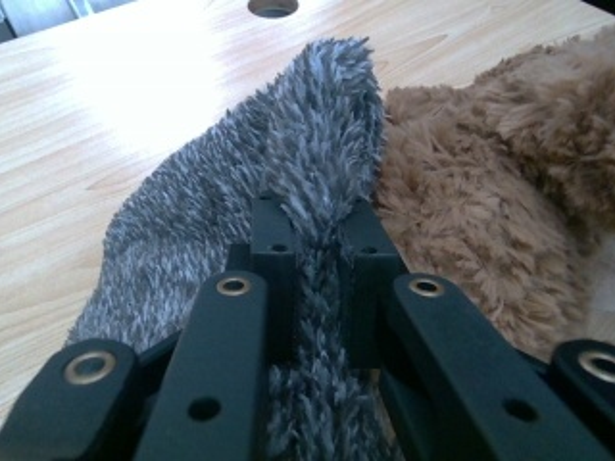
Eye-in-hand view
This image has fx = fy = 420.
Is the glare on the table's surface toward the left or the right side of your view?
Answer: Left
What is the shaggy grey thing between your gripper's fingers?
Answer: A piece of fluffy fabric
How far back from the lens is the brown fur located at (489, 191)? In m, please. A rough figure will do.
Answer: I'd estimate 0.14 metres.
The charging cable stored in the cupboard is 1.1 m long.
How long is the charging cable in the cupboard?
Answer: 1.1 m
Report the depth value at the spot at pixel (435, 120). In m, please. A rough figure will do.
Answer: That's 0.15 metres.
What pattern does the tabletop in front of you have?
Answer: It has a light wood-grain pattern with thin streaks.
